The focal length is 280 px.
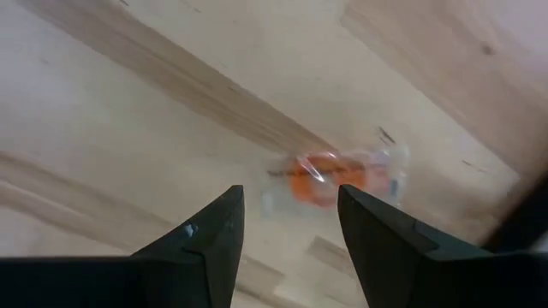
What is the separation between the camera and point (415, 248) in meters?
0.06

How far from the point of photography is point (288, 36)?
4.63 inches

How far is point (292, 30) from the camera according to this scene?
117 mm

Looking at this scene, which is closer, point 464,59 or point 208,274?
point 208,274

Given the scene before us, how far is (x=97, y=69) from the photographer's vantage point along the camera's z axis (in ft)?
0.37

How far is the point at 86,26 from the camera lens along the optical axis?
0.11m

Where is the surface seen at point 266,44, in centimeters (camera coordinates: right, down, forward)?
(-0.2, -4.5, 11.8)

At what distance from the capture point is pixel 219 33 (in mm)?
114

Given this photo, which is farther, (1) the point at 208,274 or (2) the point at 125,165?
(2) the point at 125,165

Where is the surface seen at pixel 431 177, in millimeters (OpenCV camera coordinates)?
(85, 14, 148)

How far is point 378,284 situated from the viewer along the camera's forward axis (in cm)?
7.8

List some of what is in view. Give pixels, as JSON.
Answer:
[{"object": "clear wrapper", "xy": [330, 181]}]

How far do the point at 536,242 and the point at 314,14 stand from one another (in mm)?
175

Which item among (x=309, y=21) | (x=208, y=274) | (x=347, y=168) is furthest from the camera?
(x=347, y=168)

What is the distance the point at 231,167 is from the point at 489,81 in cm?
13.3

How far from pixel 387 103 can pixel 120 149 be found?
12.5 cm

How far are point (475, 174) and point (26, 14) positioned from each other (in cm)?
21.9

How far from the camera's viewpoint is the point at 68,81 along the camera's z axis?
0.11 metres
